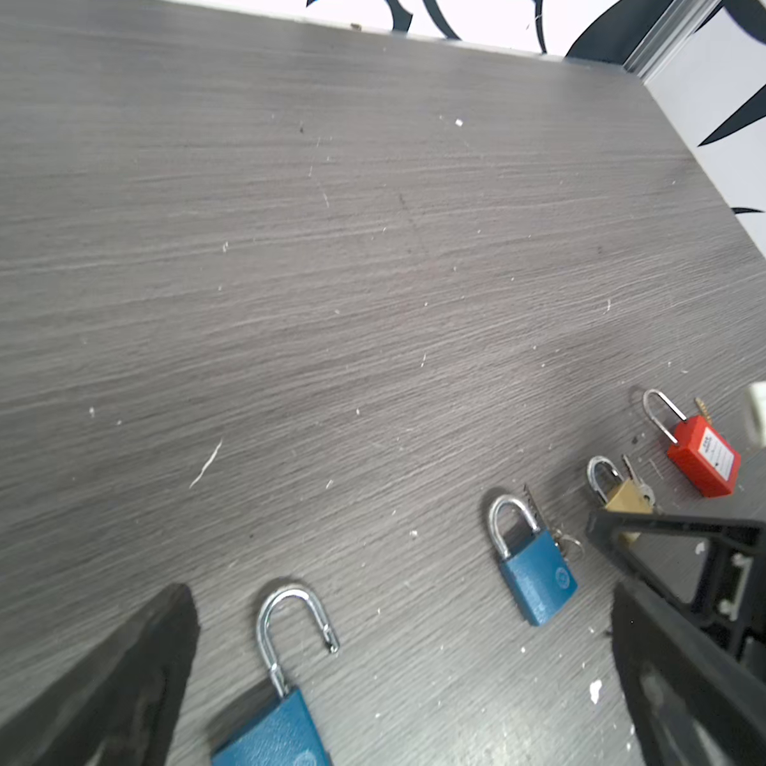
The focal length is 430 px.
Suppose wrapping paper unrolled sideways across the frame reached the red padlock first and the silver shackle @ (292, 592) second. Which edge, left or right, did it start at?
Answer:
Right.
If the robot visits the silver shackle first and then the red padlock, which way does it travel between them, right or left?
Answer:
Right.
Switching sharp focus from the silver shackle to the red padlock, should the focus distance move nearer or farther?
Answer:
Farther.
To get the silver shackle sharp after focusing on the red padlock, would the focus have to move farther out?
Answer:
No.
